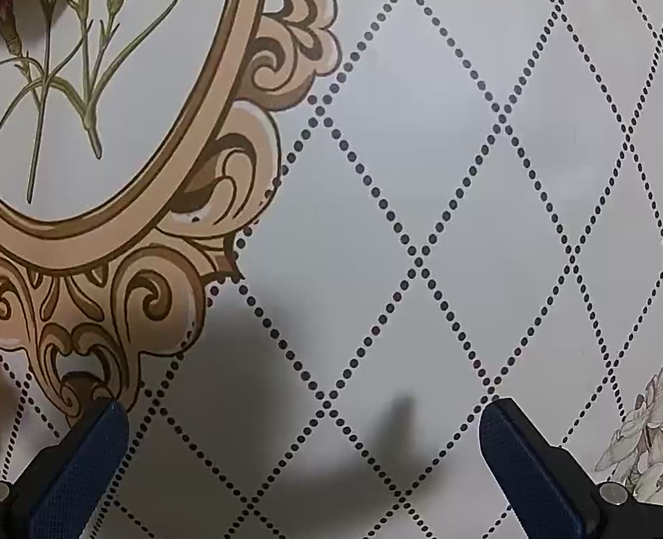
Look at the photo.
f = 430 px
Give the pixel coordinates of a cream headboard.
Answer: I don't see the cream headboard anywhere in the frame.
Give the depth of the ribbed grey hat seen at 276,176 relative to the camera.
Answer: I can't spot any ribbed grey hat.
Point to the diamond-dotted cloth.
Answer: 444,155
